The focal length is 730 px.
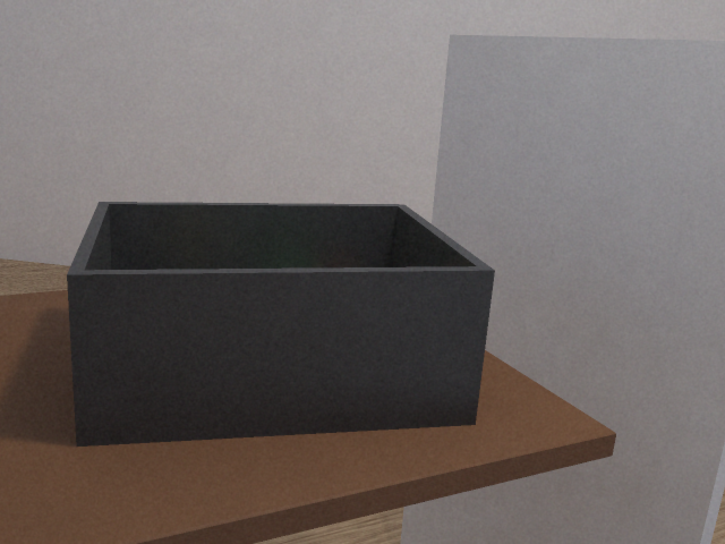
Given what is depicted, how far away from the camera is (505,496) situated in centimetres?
123.6

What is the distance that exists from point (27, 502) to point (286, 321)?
0.268m

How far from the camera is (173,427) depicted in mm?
695

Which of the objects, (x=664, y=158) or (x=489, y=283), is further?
(x=664, y=158)

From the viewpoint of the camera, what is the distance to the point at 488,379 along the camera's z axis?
888mm

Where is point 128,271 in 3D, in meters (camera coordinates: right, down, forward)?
(-0.209, -0.001, 0.647)

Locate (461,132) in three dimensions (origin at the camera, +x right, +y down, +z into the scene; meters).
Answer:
(0.169, -0.239, 1.263)

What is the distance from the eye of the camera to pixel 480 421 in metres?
0.786

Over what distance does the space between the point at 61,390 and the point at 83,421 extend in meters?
0.128

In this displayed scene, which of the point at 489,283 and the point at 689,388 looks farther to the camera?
the point at 689,388

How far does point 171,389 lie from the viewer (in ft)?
2.239

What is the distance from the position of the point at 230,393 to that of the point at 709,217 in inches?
22.60

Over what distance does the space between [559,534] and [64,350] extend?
2.519 feet

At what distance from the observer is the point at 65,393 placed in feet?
2.537

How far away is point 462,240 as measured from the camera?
4.218 feet

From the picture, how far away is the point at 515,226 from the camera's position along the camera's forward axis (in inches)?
45.57

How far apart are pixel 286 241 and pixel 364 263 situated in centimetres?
11.3

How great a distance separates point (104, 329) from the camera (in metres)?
0.649

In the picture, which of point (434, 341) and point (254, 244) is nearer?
point (434, 341)

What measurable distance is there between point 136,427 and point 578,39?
2.494 feet

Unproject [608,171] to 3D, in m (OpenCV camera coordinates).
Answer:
(0.323, -0.132, 0.983)
